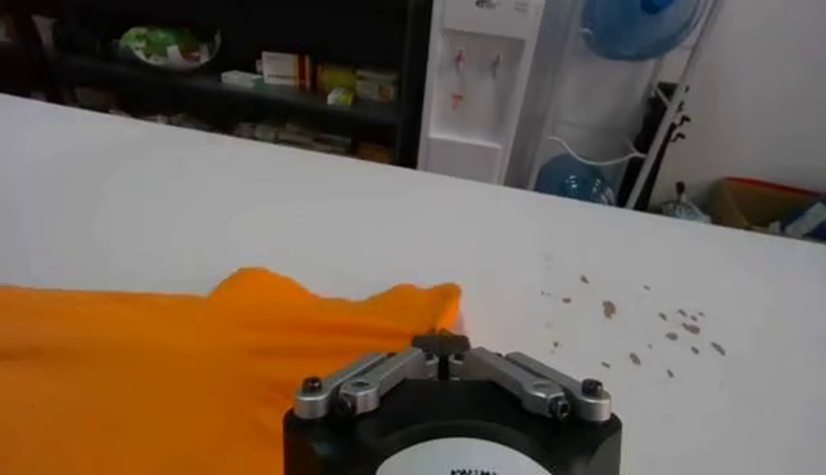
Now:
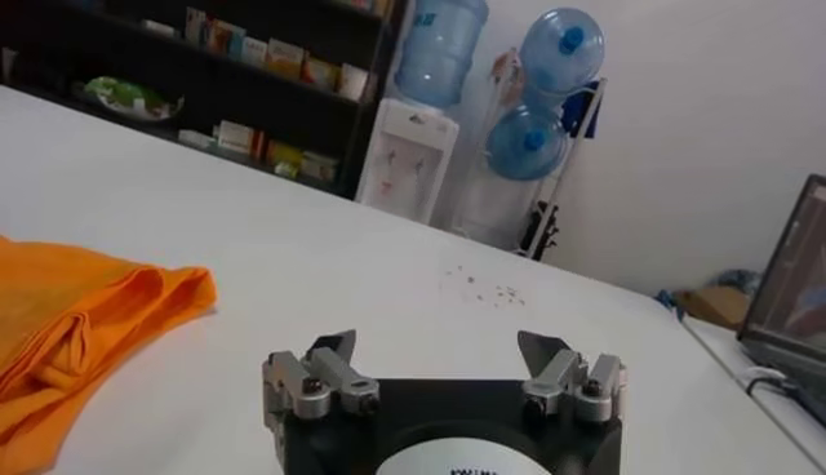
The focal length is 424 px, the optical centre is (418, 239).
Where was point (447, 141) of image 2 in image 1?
[529, 25]
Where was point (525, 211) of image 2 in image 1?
[640, 97]
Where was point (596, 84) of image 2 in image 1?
out of view
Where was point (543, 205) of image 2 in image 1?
[669, 88]
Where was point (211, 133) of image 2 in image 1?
[254, 69]
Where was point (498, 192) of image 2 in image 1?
[602, 80]
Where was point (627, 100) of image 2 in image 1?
out of view
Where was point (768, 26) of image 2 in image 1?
out of view
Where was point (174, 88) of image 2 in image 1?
[208, 22]
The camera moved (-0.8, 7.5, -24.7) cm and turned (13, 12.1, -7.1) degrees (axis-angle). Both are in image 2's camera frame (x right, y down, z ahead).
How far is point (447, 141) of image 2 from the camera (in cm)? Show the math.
Match in image 1: (529, 25)
Lens distortion: small
Corrected for the turn = (529, 25) rotated by (-13, -12.1, 7.1) degrees = (449, 148)
Parallax in y = 148 - 141 = 7 px, too small to triangulate
Estimated depth: about 151.9 cm
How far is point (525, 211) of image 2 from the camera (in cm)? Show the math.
Match in image 1: (640, 97)
Lens distortion: small
Corrected for the turn = (640, 97) rotated by (-13, -12.1, 7.1) degrees = (538, 225)
Parallax in y = 225 - 211 = 14 px
Pixels from centre = 225 - 239 = -14 px
Depth = (focal length * move down - pixels from centre * move ahead) / parallax = (424 * 7.5 - (-14) * (-24.7)) / 14 = (3180 - 345.8) / 14 = 2834.2 / 14 = 202.4 cm
